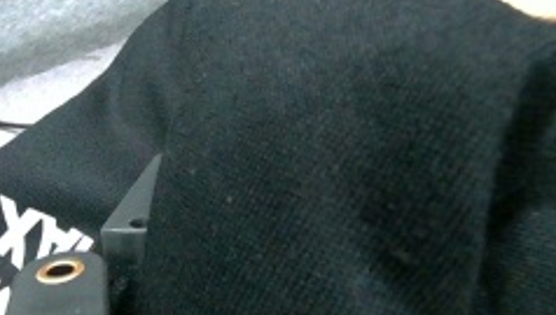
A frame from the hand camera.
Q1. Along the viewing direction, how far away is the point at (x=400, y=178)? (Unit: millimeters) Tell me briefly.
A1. Somewhere near 58 mm.

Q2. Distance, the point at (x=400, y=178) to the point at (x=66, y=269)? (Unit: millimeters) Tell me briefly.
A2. Roughly 52 mm.

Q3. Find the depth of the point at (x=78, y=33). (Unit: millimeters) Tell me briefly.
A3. Estimated at 1440 mm.

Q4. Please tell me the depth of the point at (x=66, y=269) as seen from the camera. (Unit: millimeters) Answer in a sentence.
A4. I'd say 77 mm.

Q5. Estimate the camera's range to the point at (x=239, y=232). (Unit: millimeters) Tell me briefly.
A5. 64 mm or so.

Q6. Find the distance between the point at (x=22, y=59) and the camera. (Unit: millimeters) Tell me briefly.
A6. Approximately 1399 mm.

